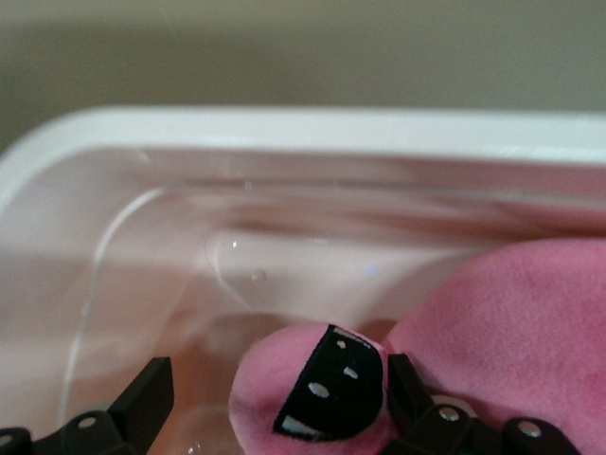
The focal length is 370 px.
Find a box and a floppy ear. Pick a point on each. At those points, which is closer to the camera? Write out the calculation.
Box: at (182, 232), depth: about 20.5 cm
Floppy ear: at (308, 395), depth: about 14.1 cm
Compare the depths: 14.1 < 20.5
Closer to the camera: floppy ear
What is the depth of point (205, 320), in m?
0.24
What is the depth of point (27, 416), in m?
0.14
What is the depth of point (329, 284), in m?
0.23
